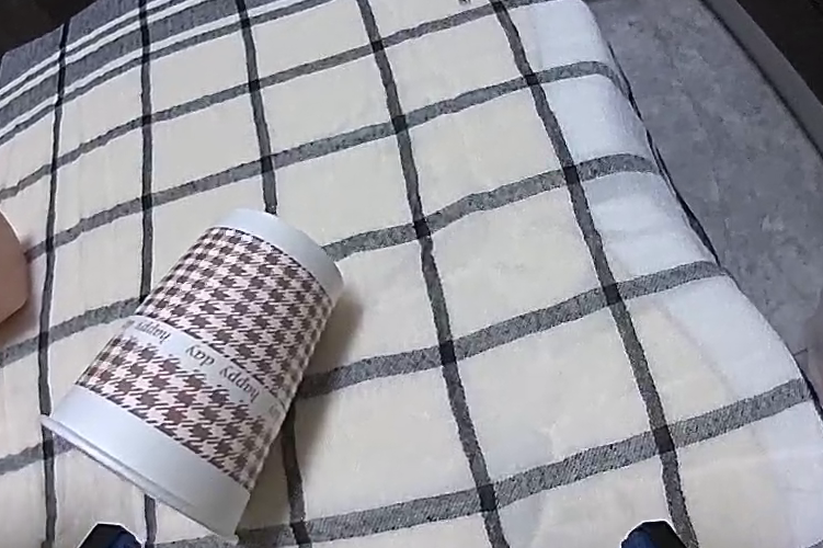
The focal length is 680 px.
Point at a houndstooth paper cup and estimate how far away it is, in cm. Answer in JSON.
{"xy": [207, 365], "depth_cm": 18.4}
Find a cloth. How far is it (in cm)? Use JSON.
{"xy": [479, 429], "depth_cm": 21.4}
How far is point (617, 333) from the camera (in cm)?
21.3
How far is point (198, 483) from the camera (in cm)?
17.6
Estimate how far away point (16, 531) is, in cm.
24.4
